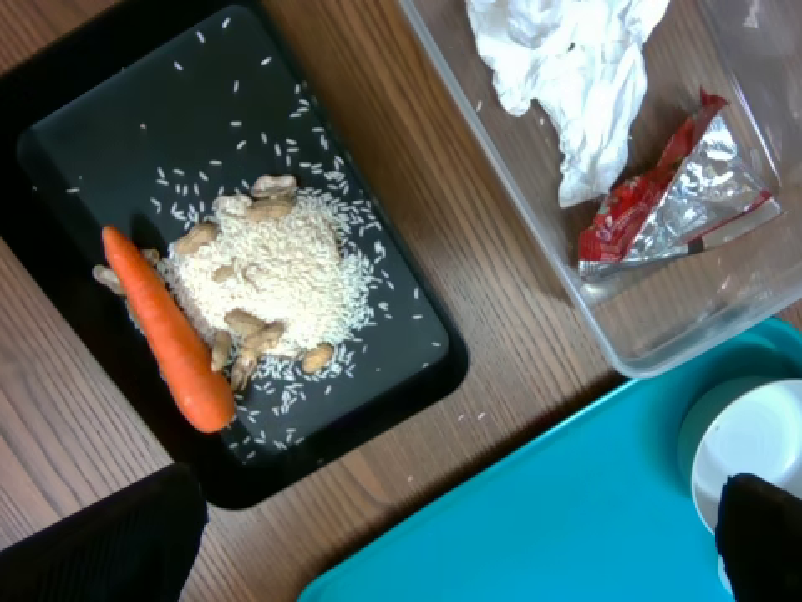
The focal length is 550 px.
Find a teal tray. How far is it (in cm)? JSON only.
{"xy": [570, 525], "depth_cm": 39.0}
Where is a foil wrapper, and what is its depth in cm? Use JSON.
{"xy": [685, 208], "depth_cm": 31.3}
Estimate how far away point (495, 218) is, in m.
0.347
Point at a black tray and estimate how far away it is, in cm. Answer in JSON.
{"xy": [117, 107], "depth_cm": 31.5}
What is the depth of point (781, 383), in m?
0.336
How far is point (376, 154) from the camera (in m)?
0.334
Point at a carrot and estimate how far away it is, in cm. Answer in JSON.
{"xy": [199, 385], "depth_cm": 32.4}
